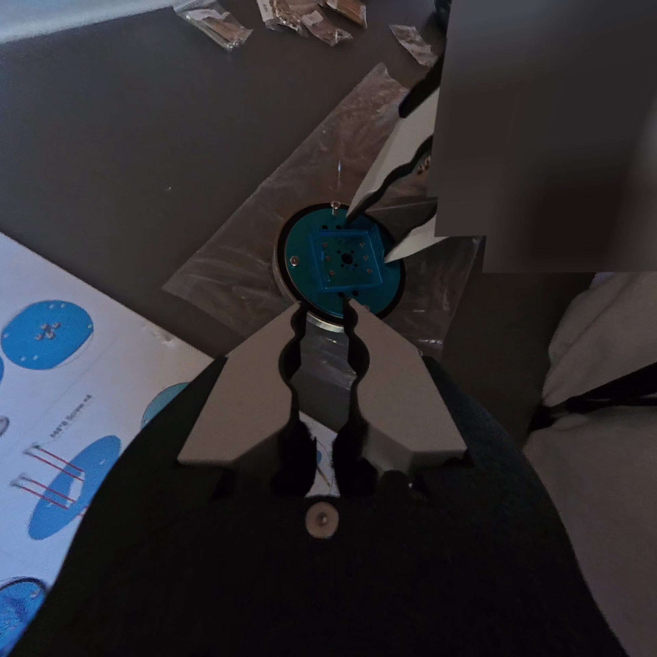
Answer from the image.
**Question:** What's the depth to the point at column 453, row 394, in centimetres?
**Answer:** 8.0 centimetres

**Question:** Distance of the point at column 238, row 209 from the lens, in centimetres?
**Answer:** 19.0 centimetres

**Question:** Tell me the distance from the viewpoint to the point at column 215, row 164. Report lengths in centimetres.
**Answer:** 19.5 centimetres

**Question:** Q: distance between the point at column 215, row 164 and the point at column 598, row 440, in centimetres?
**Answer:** 31.5 centimetres

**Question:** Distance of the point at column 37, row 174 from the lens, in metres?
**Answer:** 0.158 metres

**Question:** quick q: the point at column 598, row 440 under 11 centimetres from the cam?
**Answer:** No

